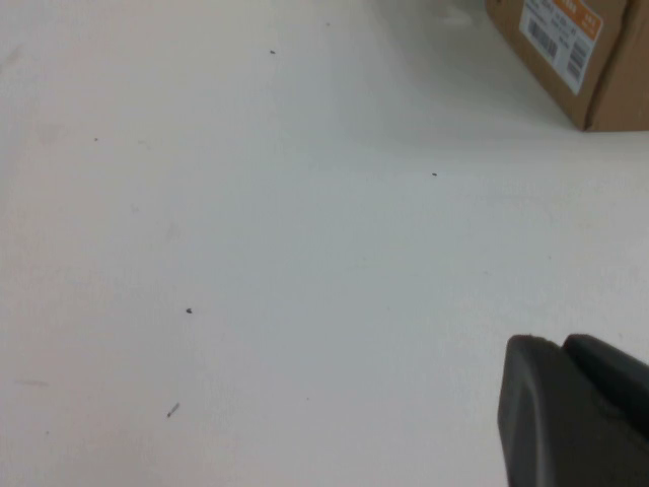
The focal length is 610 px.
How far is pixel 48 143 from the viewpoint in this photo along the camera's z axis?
37.4 centimetres

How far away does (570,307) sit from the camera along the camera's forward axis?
0.29m

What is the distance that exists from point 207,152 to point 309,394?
0.18 meters

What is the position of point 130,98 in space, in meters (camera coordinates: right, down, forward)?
(-0.128, -0.107, 0.417)

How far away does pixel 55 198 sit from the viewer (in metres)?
0.34

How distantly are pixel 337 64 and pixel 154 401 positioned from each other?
31.2 centimetres

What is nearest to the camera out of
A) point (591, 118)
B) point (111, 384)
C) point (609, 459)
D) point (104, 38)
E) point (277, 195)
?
point (609, 459)

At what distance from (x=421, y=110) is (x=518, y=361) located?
339 millimetres

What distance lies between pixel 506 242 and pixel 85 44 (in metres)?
0.35

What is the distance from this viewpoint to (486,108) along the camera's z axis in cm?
42.9

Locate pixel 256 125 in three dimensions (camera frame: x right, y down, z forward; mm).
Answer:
(-42, -86, 400)

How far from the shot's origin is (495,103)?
0.43m

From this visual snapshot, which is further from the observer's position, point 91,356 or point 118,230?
point 118,230

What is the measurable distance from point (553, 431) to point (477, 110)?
0.38 meters

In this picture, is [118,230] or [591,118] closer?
[118,230]

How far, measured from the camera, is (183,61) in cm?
46.1

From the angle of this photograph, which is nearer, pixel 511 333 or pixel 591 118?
pixel 511 333

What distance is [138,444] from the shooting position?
0.760 ft

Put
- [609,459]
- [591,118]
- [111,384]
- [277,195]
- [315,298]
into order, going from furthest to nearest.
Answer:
[591,118], [277,195], [315,298], [111,384], [609,459]

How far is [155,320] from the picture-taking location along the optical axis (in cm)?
27.7

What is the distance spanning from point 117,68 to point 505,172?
282mm

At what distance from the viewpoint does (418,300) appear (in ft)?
0.96

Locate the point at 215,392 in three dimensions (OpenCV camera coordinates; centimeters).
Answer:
(-4.3, 5.5, 25.0)
